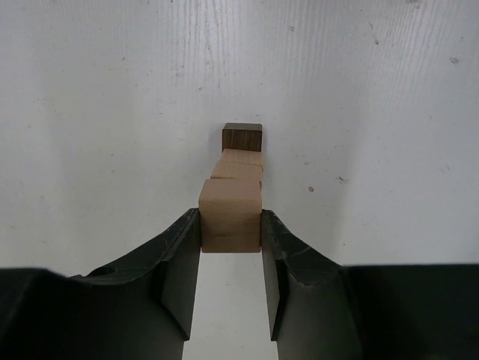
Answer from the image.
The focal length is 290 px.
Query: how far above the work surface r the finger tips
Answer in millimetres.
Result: 109 millimetres.
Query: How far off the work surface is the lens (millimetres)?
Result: 242 millimetres.
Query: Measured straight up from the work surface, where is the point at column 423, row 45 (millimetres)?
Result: 0 millimetres.
